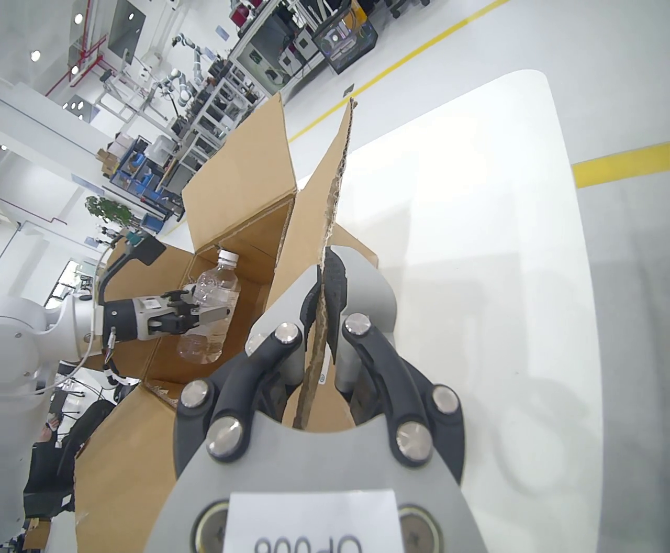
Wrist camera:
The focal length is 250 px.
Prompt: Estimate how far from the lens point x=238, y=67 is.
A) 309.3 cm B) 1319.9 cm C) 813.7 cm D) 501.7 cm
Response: A

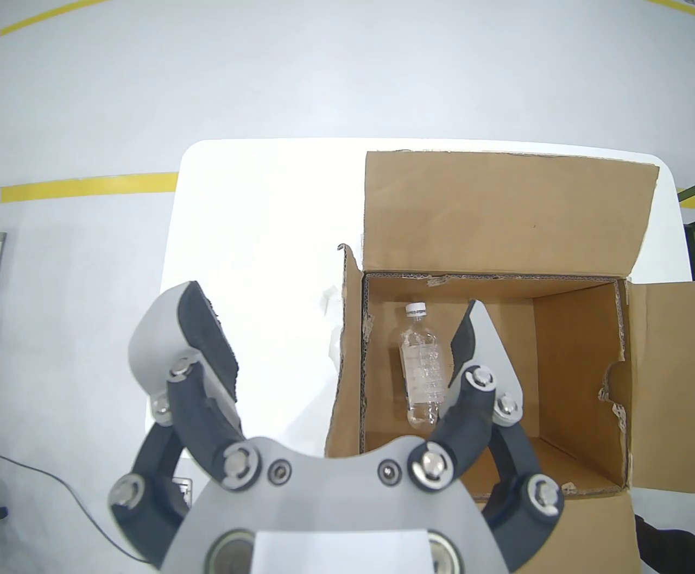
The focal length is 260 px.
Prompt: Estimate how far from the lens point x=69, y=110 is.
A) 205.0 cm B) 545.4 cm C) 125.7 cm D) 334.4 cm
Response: C

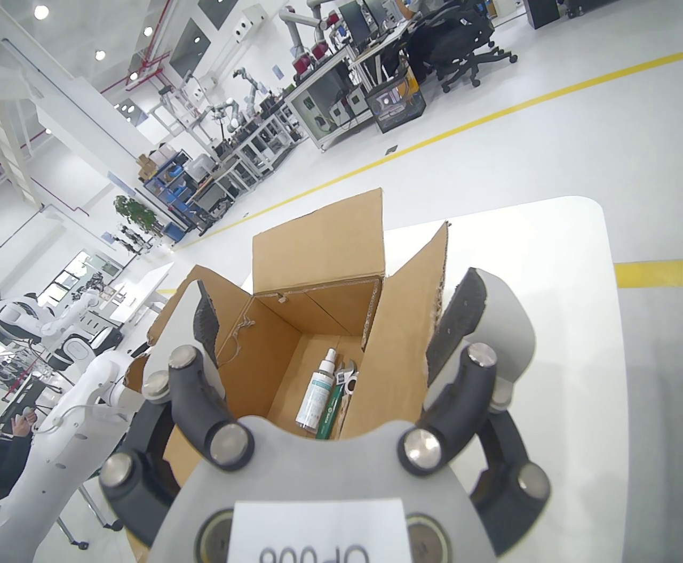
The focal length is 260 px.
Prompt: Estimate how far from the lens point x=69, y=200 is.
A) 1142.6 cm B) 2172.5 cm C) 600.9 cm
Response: C

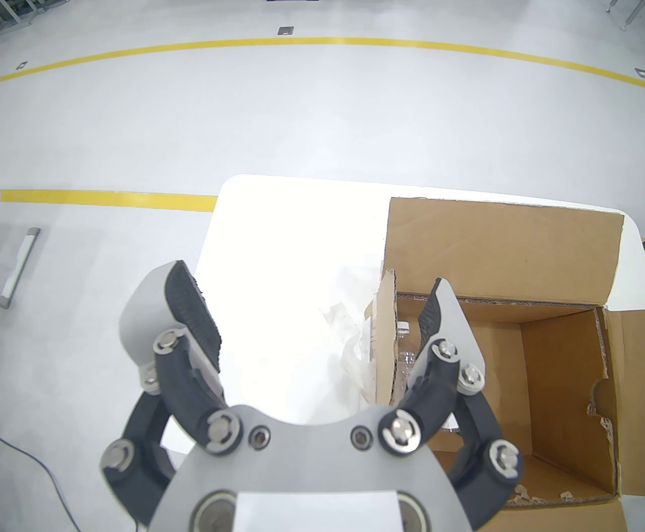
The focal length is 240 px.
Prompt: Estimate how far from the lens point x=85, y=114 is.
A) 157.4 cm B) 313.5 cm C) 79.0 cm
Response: A

